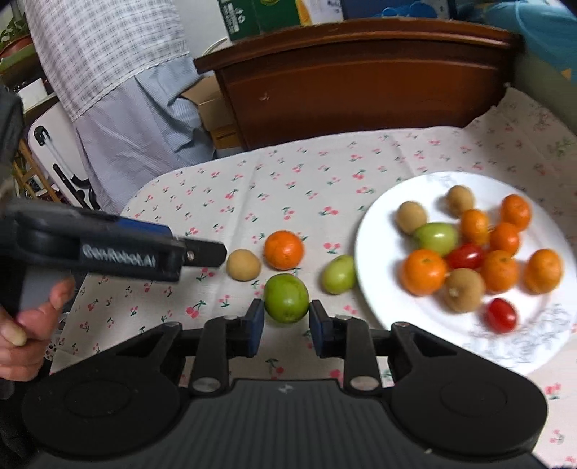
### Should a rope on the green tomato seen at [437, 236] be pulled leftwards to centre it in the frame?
Yes.

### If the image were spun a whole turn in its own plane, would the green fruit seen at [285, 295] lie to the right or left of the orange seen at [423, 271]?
Left.

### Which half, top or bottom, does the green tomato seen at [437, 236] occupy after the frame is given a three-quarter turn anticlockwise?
Bottom.

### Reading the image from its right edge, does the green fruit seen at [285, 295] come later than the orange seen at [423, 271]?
Yes.

